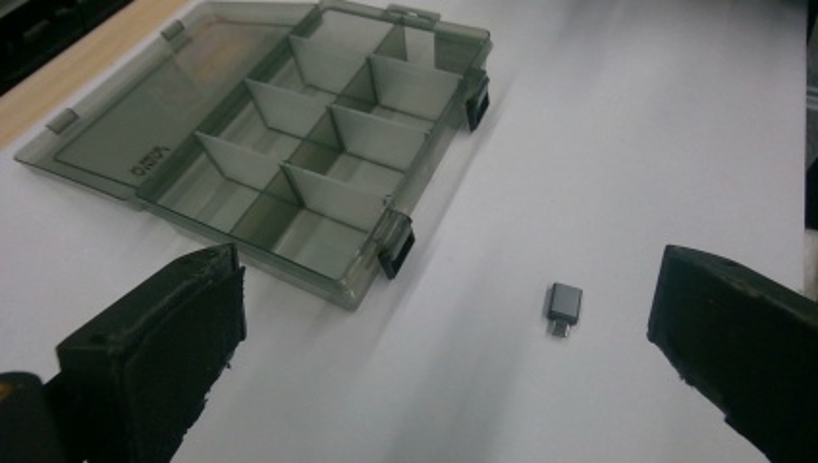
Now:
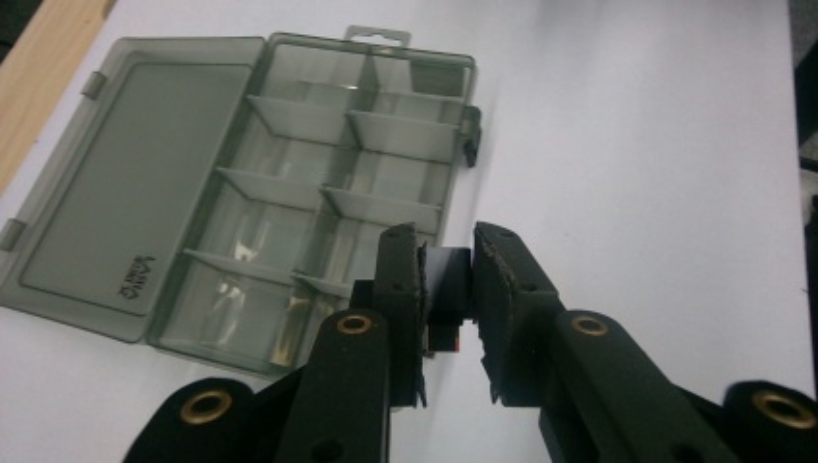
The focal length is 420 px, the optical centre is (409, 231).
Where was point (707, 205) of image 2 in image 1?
[700, 200]
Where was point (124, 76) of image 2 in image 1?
[198, 29]
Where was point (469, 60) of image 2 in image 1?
[486, 34]
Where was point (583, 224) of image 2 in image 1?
[570, 196]
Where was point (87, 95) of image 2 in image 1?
[164, 36]
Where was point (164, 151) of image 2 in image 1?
[210, 82]
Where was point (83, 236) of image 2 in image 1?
[120, 132]
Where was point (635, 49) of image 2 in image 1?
[648, 68]
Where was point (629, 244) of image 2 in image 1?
[614, 220]
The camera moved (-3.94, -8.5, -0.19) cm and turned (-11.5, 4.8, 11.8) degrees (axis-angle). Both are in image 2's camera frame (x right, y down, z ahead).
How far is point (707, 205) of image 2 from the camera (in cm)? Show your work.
Same point in image 1: (700, 200)
Lens distortion: small
Corrected for the turn = (700, 200) rotated by (11.5, -4.8, -11.8) degrees = (643, 61)
Shift in y = 61 - 205 = -144 px
Pixels from centre = 61 - 231 = -170 px
Depth = (focal length * move down - pixels from centre * move ahead) / shift = (420 * (-8.5) - (-170) * (-0.19)) / (-144) = (-3570 - 32.3) / (-144) = -3602.3 / (-144) = 25.0 cm
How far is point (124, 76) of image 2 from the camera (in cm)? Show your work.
Same point in image 1: (198, 29)
Lens distortion: small
Corrected for the turn = (198, 29) rotated by (11.5, -4.8, -11.8) degrees = (68, -39)
Shift in y = -39 - 76 = -115 px
Pixels from centre = -39 - 231 = -270 px
Depth = (focal length * move down - pixels from centre * move ahead) / shift = (420 * (-8.5) - (-270) * (-0.19)) / (-115) = (-3570 - 51.3) / (-115) = -3621.3 / (-115) = 31.5 cm
